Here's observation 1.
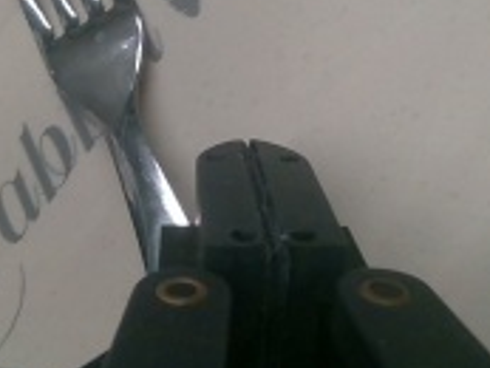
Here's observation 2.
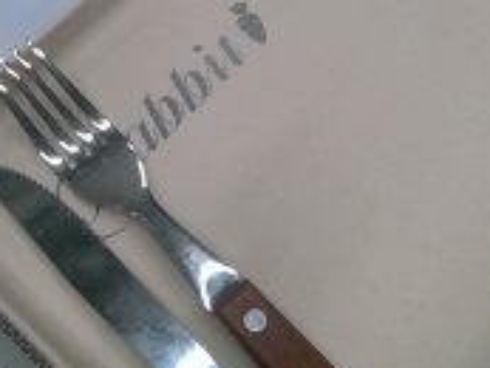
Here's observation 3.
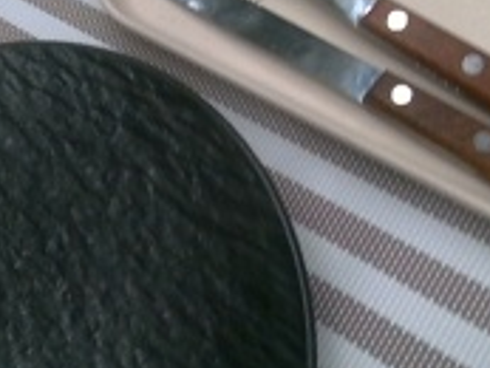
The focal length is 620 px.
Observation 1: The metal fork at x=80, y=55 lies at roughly 13.3 centimeters from the camera.
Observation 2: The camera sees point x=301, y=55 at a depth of 21.4 centimeters.
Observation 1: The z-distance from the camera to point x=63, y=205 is 12.7 centimeters.
